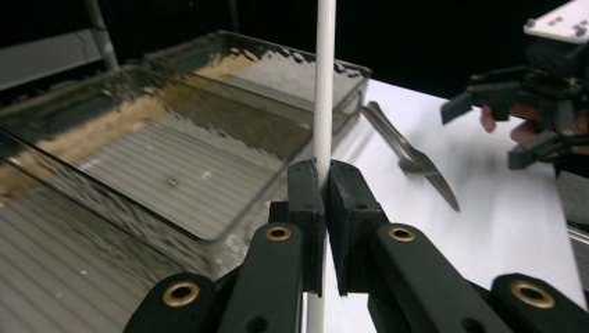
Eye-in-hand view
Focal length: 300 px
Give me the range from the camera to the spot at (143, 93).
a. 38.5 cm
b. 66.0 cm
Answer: a.
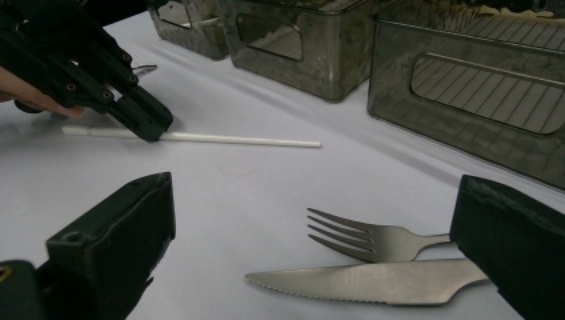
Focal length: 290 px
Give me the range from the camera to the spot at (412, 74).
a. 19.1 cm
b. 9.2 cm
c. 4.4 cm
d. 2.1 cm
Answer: a.
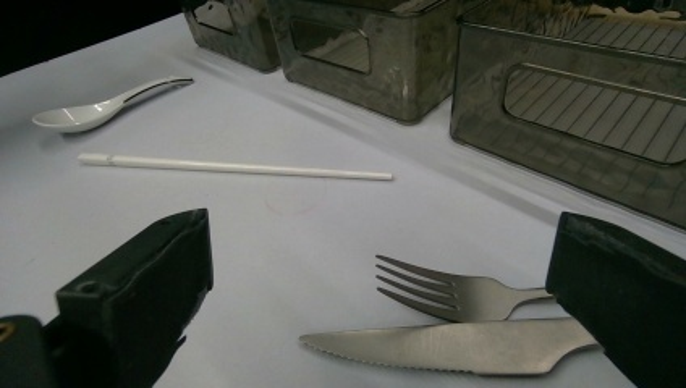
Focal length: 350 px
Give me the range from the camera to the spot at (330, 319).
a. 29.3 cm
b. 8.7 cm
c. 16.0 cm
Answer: c.
